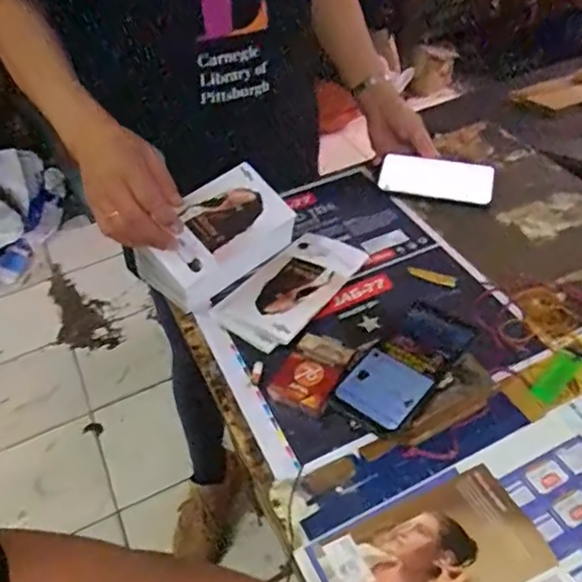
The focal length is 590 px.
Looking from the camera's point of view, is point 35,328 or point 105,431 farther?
point 35,328

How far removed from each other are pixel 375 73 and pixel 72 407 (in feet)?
3.88

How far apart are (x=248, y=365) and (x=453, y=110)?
115.6 cm

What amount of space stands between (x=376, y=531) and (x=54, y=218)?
75.29 inches

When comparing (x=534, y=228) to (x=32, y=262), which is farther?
(x=32, y=262)

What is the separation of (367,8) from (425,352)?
2.01m

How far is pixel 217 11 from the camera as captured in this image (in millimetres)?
643

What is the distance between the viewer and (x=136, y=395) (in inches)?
62.07

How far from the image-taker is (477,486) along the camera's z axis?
0.53 metres

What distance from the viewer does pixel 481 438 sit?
1.858 feet

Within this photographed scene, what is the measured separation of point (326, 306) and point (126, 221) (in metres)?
0.25

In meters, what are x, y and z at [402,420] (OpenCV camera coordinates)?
(0.100, 0.115, 0.527)

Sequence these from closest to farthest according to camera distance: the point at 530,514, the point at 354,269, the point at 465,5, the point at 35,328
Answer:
the point at 530,514
the point at 354,269
the point at 35,328
the point at 465,5

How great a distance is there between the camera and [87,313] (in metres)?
1.84

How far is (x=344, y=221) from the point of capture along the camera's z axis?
2.681ft

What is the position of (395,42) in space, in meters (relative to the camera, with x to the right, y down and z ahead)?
(0.432, -1.022, 2.425)

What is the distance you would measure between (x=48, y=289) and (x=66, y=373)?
0.40 metres

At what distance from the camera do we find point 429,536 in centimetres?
50.2

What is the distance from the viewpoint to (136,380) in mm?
1610

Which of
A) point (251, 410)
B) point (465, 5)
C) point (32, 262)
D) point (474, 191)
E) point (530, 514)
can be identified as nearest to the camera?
point (530, 514)

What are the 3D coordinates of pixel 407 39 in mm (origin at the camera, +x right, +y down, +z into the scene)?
(478, -1036, 2426)

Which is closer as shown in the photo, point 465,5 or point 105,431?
point 105,431

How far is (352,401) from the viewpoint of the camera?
0.55 m
